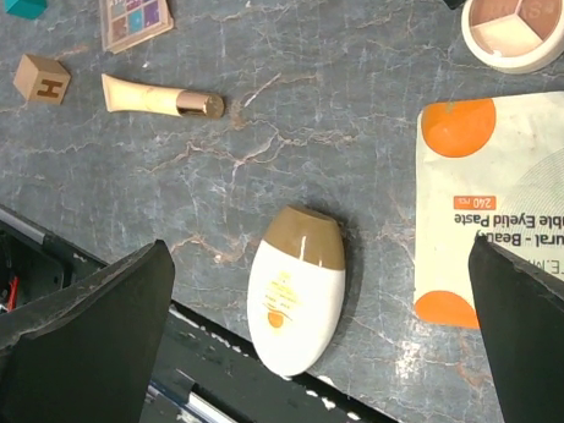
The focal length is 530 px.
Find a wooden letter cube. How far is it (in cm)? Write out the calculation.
Pixel: (40, 76)
Opposite edges: (34, 100), (49, 59)
Span in the image = √((49 − 34)² + (100 − 59)²) = 44 px
True span ≈ 3.7 cm
Distance = focal length × true span ÷ span in the image = 530 × 3.7 ÷ 44 = 44.6 cm
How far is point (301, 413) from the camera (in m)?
0.319
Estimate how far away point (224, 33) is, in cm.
35.7
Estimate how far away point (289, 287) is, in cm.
29.4
